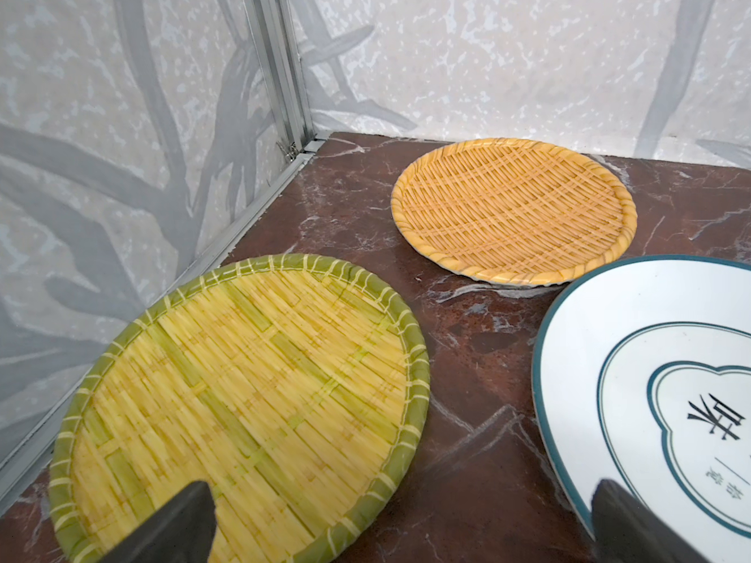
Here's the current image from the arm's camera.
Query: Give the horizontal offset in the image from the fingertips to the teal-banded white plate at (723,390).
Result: Right 16.4 centimetres
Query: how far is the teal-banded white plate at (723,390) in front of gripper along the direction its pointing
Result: 8.8 centimetres
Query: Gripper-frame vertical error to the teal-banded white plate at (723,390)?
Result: Down 4.4 centimetres
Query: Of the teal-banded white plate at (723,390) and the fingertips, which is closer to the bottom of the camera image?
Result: The fingertips
